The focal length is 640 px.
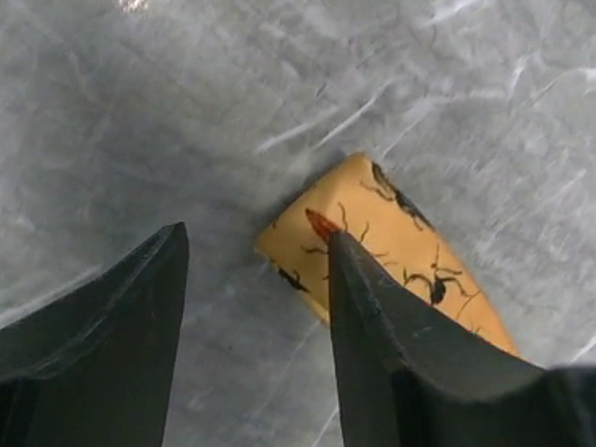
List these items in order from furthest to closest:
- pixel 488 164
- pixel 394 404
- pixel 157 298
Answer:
pixel 488 164 → pixel 157 298 → pixel 394 404

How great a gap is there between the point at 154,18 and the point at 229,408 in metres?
0.108

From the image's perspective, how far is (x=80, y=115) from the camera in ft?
0.473

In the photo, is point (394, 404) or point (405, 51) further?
point (405, 51)

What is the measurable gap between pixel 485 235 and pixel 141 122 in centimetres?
10.9

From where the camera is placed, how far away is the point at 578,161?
0.661 ft

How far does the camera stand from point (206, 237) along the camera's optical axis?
0.539 ft

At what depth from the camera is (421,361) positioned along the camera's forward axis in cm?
7.7

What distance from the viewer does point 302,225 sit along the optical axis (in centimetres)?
15.8

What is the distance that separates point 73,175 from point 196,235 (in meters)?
0.034

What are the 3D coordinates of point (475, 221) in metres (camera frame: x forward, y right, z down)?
(0.194, 0.054, -0.001)

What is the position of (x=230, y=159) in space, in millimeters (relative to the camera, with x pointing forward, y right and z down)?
(160, -17, -16)

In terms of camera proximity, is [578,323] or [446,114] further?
[578,323]

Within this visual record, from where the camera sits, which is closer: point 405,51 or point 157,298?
point 157,298

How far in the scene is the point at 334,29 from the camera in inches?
6.28

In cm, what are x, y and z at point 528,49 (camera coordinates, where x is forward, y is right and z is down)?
(18.2, 6.7, -5.1)

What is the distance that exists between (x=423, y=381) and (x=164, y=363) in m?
0.073

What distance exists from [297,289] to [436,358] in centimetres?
9.0

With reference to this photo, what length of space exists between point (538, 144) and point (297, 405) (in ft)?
0.350

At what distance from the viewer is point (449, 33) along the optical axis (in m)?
0.172

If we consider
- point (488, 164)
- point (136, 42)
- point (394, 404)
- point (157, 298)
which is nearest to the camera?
point (394, 404)

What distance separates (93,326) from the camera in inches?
3.47

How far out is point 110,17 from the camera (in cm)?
14.0
